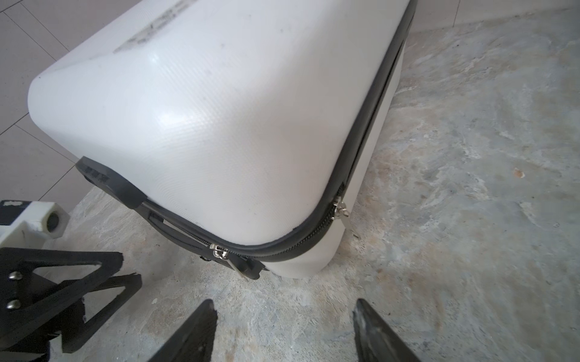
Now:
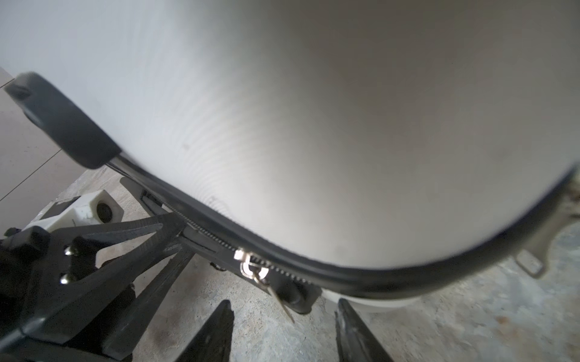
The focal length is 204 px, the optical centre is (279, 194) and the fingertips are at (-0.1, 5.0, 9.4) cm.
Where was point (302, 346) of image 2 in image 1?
[266, 303]
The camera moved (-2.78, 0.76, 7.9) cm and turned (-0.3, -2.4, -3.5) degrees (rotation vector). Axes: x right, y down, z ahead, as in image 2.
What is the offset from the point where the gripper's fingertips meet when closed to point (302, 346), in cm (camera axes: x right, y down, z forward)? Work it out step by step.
In image 1: (266, 303)
Lens distortion: small
Corrected for the turn = (266, 303) rotated by (0.3, 2.4, 3.5) degrees = (268, 301)
Shift in y = 301 - 346 = -45 px
Pixels from centre = 301 - 194 = 107 px
Depth = (focal length * move down - pixels from centre * move ahead) / shift = (204 * 0.76 - 107 * 7.9) / (-45) = (155.04 - 845.3) / (-45) = -690.26 / (-45) = 15.3 cm
Right of the camera: about 1.7 cm
Down from the camera: about 10.6 cm
From the fingertips = (right, down, depth) - fingertips = (1.7, 10.6, 15.3) - (-0.1, 5.0, 9.4) = (1.8, 5.6, 5.9) cm
Between the fingers? no
